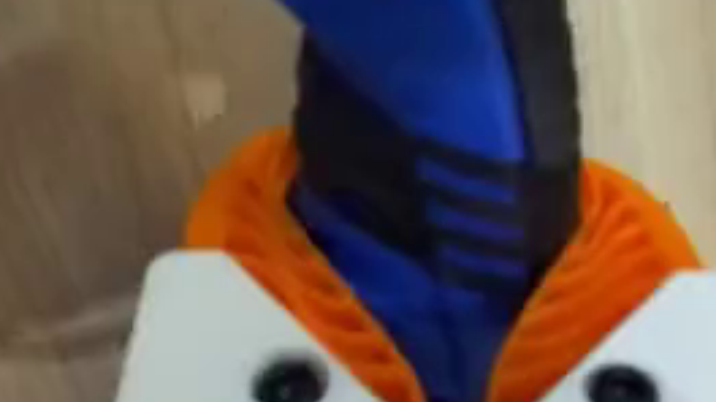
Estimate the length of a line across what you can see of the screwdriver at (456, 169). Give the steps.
True size ≈ 5.1 cm
Edge pixels: (287, 201), (578, 147)
Size in the image = sqrt((578 - 287)^2 + (201 - 147)^2) = 296 px
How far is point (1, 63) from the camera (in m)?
0.190
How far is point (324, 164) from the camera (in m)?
0.167
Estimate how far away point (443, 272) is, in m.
0.168
